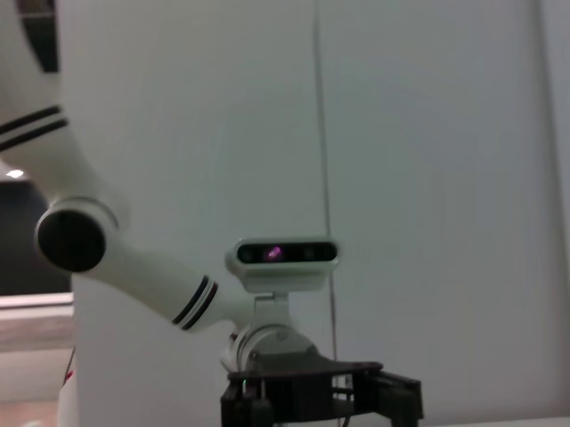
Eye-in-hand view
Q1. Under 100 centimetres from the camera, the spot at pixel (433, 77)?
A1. Yep

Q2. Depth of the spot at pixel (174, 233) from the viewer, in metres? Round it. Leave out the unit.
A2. 0.74

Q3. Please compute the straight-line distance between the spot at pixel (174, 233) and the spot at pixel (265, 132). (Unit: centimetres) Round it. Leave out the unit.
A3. 19

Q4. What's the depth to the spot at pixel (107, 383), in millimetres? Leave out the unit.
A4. 743

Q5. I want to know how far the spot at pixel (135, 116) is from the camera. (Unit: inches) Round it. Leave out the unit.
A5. 29

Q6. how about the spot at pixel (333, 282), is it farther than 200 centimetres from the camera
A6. Nope

